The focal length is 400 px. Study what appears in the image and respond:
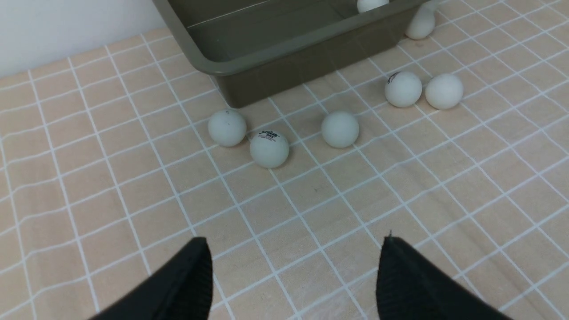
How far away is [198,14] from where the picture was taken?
54.8 centimetres

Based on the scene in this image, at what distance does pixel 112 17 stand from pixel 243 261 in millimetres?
371

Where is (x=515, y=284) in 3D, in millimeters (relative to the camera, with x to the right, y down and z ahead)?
(201, 105, 354)

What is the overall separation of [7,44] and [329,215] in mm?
435

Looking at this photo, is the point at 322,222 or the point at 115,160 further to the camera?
the point at 115,160

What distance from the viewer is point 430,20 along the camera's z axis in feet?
1.706

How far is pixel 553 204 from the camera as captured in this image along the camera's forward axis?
400 millimetres

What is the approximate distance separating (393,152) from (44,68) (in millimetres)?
443

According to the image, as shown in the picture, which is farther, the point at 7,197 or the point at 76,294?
the point at 7,197

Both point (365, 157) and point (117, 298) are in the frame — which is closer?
point (117, 298)

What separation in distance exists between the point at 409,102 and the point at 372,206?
0.139 meters

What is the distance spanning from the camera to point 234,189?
1.342ft

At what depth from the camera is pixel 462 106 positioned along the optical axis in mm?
474

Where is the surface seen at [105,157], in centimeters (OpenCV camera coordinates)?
(-19.4, -0.9, 43.2)

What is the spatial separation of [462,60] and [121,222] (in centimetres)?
45.1

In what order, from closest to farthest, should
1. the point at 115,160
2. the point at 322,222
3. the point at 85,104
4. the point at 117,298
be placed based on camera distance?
1. the point at 117,298
2. the point at 322,222
3. the point at 115,160
4. the point at 85,104

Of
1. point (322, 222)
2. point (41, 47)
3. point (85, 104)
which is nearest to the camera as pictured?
point (322, 222)

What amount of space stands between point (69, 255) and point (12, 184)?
0.112 meters

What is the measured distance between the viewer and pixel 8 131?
45.1cm

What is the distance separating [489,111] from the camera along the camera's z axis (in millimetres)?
470

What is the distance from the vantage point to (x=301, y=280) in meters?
0.355

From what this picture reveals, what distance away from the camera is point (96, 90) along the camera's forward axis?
0.489 m

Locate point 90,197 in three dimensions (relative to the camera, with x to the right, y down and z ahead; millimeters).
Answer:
(-197, 32, 403)
